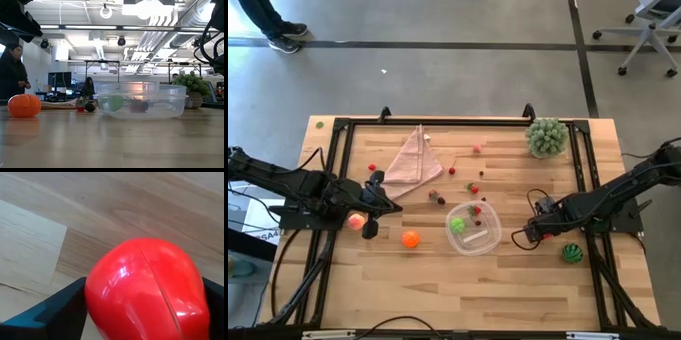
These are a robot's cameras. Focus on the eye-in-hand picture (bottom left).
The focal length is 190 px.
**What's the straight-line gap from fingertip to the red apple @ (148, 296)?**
3.4 cm

